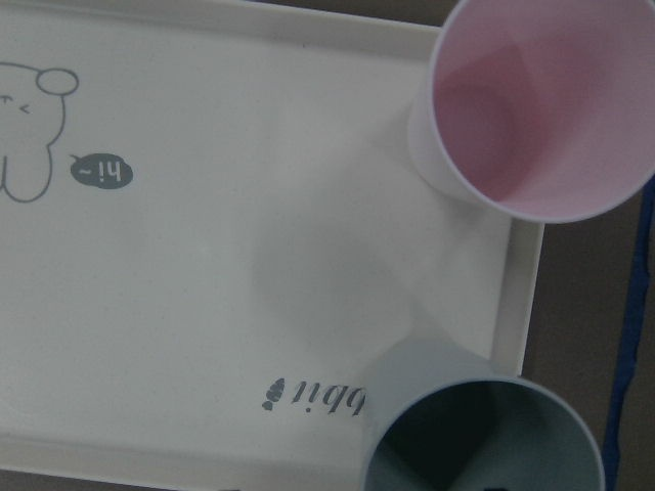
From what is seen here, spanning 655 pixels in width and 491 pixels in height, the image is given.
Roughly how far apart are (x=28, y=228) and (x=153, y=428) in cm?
11.1

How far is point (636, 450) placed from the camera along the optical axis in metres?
0.235

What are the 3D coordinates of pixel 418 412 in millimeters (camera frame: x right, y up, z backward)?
(43, -78, -226)

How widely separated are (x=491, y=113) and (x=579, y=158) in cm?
5.4

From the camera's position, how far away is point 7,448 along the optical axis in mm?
225

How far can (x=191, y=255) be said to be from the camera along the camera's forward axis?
22.3 cm

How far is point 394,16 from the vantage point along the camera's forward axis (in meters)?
0.219

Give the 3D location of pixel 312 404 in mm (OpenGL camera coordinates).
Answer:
(-7, -75, -229)

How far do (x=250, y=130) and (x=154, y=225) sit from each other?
2.48 inches

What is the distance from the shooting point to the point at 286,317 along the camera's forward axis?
0.741ft

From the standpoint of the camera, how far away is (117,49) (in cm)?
21.5

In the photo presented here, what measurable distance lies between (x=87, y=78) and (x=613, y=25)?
21.0 cm

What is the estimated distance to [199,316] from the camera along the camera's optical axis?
0.738 feet

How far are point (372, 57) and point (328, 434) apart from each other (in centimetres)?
17.9

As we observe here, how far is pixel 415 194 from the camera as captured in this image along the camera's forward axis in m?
0.222

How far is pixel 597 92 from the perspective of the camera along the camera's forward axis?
6.58 inches

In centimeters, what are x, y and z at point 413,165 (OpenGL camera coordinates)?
(4.0, 3.9, -22.0)
